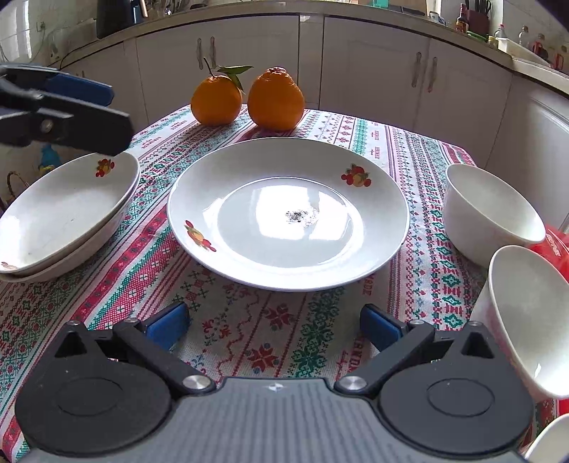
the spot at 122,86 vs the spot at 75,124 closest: The spot at 75,124.
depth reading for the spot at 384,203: 20.2 cm.
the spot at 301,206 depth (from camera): 22.8 cm.
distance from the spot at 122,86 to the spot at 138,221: 128.4 cm.
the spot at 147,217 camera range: 21.8 cm.
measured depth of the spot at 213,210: 21.5 cm.
